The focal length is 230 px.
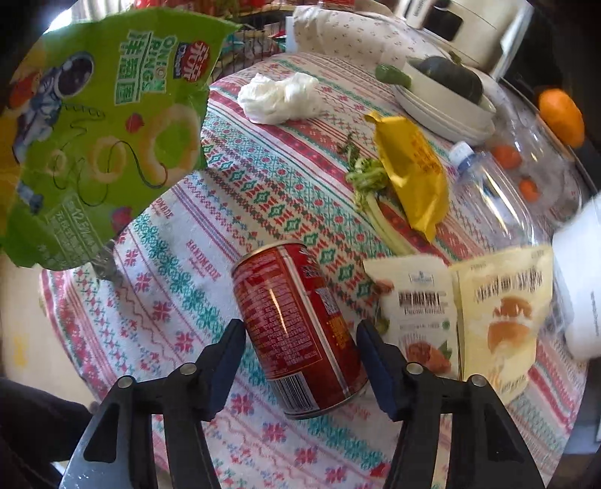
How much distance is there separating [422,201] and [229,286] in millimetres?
153

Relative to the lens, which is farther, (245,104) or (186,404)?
(245,104)

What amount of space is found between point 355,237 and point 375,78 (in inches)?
13.07

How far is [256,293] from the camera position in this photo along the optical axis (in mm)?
102

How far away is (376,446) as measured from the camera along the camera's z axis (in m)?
0.12

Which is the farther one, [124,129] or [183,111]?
[183,111]

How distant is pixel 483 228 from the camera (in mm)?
189

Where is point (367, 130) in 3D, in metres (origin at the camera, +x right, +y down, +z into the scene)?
(0.074, -0.151, 0.222)

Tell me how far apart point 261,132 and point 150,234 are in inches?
5.74

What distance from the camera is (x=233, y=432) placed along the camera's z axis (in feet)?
0.38

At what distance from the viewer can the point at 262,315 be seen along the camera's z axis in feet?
0.33

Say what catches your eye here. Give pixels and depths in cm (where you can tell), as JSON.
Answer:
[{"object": "yellow wrapper", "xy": [413, 173], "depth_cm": 14.8}, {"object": "patterned tablecloth", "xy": [180, 286], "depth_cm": 14.7}, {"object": "red drink can", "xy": [297, 324], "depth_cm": 9.5}, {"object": "crumpled white tissue", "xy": [282, 98], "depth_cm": 18.6}, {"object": "clear plastic bottle", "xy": [496, 196]}]

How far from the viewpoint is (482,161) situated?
0.16 m

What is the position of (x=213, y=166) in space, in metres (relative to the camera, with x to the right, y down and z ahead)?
(-0.080, -0.088, 0.185)

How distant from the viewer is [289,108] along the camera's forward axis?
194 millimetres

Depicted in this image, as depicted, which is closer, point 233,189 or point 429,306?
point 429,306

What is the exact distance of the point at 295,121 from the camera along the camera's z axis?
216mm

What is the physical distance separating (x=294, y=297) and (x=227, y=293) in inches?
2.68
